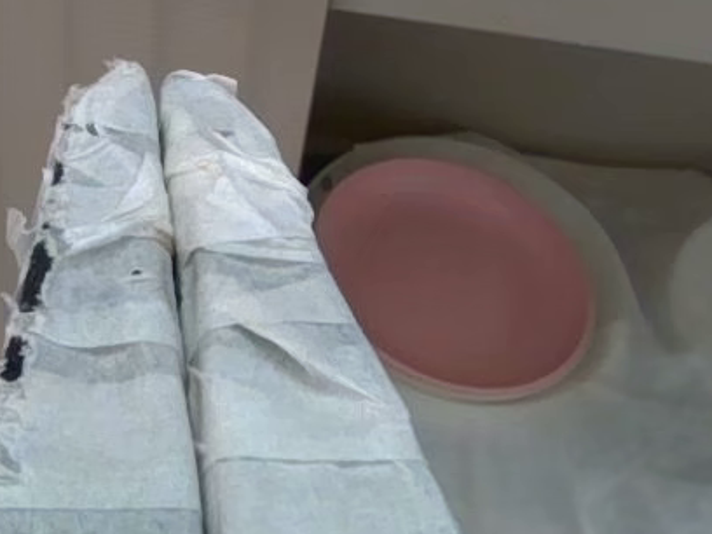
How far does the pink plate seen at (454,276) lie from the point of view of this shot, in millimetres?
Roughly 872 millimetres

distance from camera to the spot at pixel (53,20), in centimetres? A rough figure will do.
Roughly 51 centimetres

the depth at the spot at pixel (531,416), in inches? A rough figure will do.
Roughly 32 inches

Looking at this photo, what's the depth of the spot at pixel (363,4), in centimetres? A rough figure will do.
Roughly 52 centimetres

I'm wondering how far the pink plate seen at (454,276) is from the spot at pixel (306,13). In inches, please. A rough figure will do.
Roughly 16 inches

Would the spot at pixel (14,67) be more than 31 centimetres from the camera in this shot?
Yes

